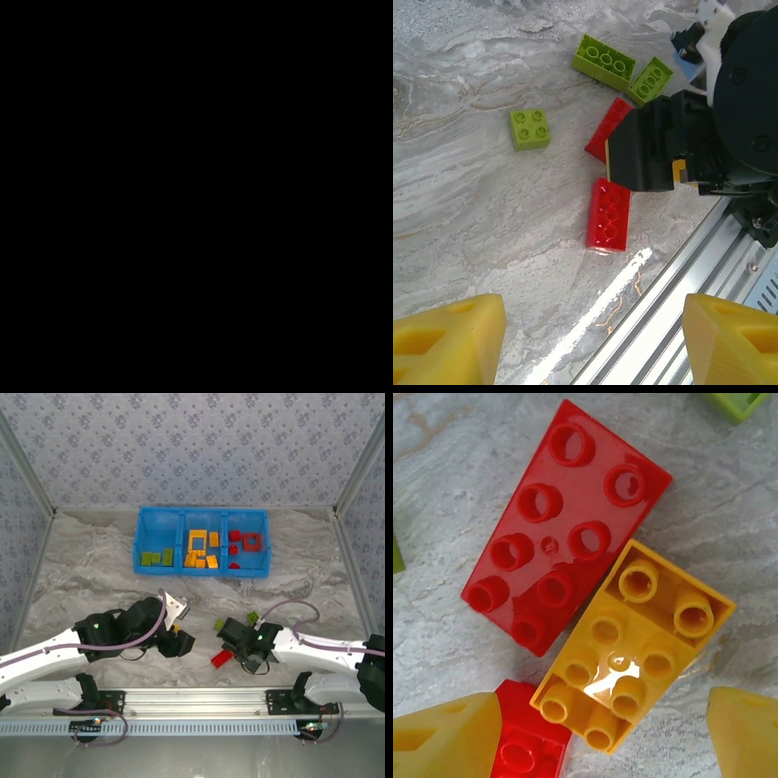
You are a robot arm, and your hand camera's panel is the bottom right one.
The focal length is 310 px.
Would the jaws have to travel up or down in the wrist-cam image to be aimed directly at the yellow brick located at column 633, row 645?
up
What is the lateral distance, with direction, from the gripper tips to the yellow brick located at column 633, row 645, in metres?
right 0.008
